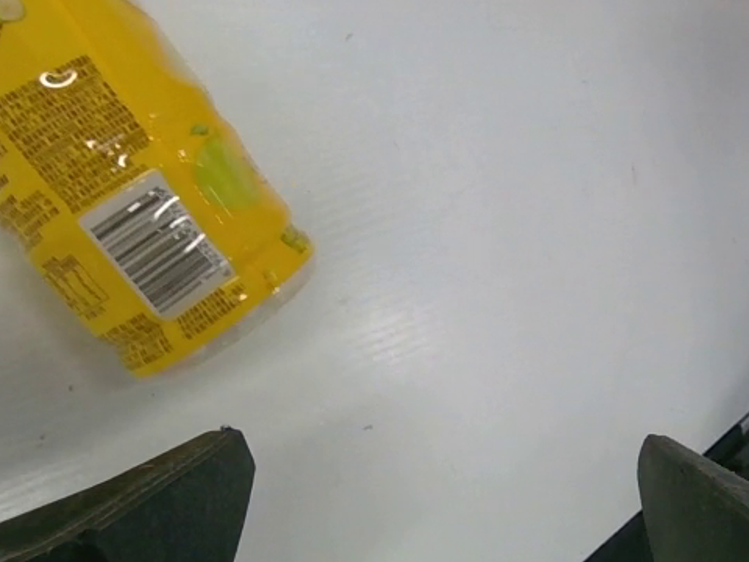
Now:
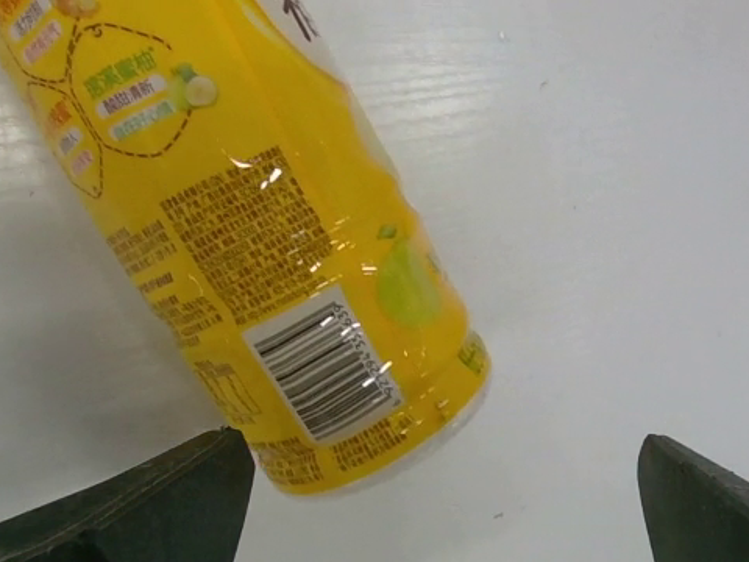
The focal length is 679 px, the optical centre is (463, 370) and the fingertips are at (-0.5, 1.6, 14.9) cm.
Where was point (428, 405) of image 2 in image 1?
[256, 274]
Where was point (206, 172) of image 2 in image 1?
[24, 78]
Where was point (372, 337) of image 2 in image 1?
[196, 217]
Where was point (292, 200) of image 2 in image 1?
[106, 101]
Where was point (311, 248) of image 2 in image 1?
[129, 141]
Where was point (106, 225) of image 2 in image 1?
out of view
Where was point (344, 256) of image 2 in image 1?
[160, 148]
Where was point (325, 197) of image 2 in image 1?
[135, 95]
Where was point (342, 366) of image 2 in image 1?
[173, 243]
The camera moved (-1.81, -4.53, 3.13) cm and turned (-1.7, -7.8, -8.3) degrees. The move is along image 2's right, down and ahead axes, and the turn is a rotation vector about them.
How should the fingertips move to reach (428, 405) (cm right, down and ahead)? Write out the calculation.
In image 1: (256, 274)
Lens distortion: small
With the camera's turn undone = (256, 274) rotated by (1.7, 7.8, 8.3) degrees = (369, 235)
Shift in y = 235 - 405 = -170 px
Pixels from centre = 235 - 370 = -135 px
Depth = (focal length * move down - pixels from centre * move ahead) / shift = (679 * (-4.53) - (-135) * 3.13) / (-170) = (-3075.87 - (-422.55)) / (-170) = -2653.32 / (-170) = 15.6 cm
Right of the camera = (x - centre x) * depth / focal length = (428 - 463) * 15.6 / 679 = -0.8 cm
Down from the camera = (y - centre y) * depth / focal length = (405 - 370) * 15.6 / 679 = 0.8 cm
Offset = (right, down, depth) - fingertips = (-0.8, 0.8, 15.6) - (-0.5, 1.6, 14.9) = (-0.3, -0.8, 0.7) cm
Between the fingers? maybe
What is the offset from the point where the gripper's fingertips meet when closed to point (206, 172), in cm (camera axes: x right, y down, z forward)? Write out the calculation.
In image 1: (24, 78)
Lens distortion: small
With the camera's turn undone = (24, 78) rotated by (1.7, 7.8, 8.3) degrees = (184, 24)
Shift in y = 24 - 172 = -148 px
Pixels from centre = 24 - 370 = -346 px
Depth = (focal length * move down - pixels from centre * move ahead) / shift = (679 * (-4.53) - (-346) * 3.13) / (-148) = (-3075.87 - (-1082.98)) / (-148) = -1992.89 / (-148) = 13.5 cm
Right of the camera = (x - centre x) * depth / focal length = (206 - 463) * 13.5 / 679 = -5.1 cm
Down from the camera = (y - centre y) * depth / focal length = (172 - 370) * 13.5 / 679 = -3.9 cm
Offset = (right, down, depth) - fingertips = (-5.1, -3.9, 13.5) - (-0.5, 1.6, 14.9) = (-4.6, -5.5, -1.4) cm
Between the fingers? no
